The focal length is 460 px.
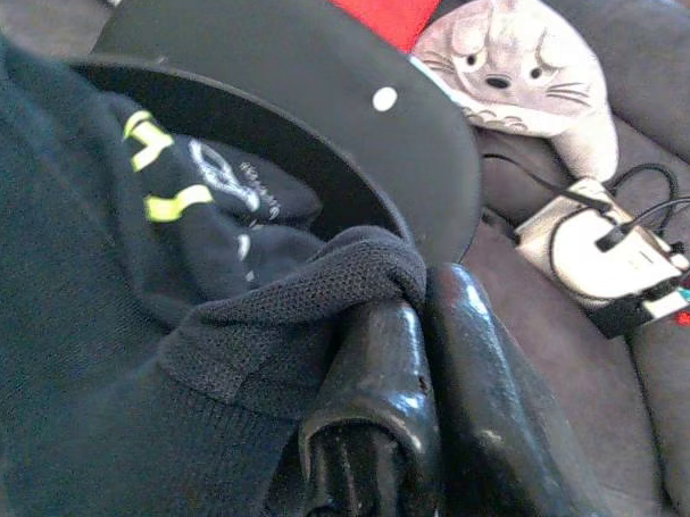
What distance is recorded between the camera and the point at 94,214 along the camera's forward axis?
0.133m

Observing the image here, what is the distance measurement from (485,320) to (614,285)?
35.67 inches

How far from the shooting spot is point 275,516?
7.5 cm

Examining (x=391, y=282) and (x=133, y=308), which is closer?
(x=391, y=282)

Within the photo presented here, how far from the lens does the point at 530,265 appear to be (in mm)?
903

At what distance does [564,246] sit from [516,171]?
17.8 centimetres

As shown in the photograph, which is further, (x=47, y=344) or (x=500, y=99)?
(x=500, y=99)

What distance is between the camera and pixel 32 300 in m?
0.118

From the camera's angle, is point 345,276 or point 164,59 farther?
point 164,59

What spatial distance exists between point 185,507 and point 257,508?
12 mm

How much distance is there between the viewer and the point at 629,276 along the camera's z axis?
83.2cm

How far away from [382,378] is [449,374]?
0.010m

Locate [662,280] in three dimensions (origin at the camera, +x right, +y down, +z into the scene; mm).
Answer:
(566, 39, 822)

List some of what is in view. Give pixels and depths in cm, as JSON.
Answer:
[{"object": "dark navy knit garment", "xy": [104, 365], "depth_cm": 11.2}]

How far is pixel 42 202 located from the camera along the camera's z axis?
0.130 meters

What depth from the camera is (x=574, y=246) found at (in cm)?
83.8

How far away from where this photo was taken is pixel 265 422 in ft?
0.261

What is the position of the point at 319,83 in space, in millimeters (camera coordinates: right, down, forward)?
(-25, -171, 449)
